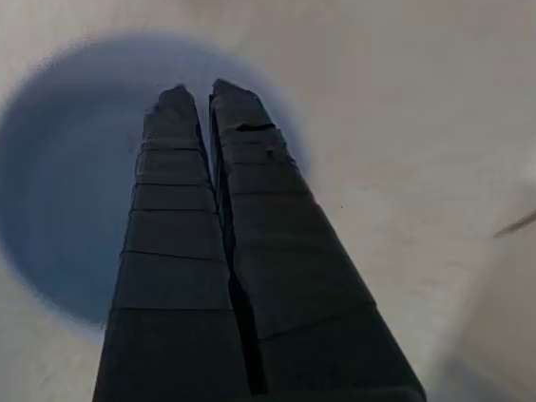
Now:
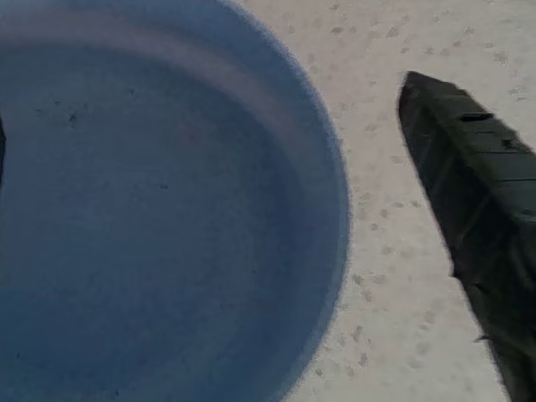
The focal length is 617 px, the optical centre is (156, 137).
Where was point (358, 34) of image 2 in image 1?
[328, 88]
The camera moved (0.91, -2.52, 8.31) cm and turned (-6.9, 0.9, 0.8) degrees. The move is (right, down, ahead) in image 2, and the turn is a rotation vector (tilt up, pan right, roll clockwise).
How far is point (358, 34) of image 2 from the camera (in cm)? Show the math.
Match in image 1: (328, 88)
Lens distortion: small
Corrected for the turn = (328, 88) rotated by (6.9, -0.9, -0.8) degrees = (319, 10)
Parallax in x = 319 − 358 = -39 px
Pixels from centre = 319 − 156 = 163 px
Depth = (focal length × move right − pixels from centre × move ahead) ÷ parallax = (617 × 0.91 − 163 × 8.31) ÷ (-39) = (561.47 − 1354.53) ÷ (-39) = -793.06 ÷ (-39) = 20.3 cm
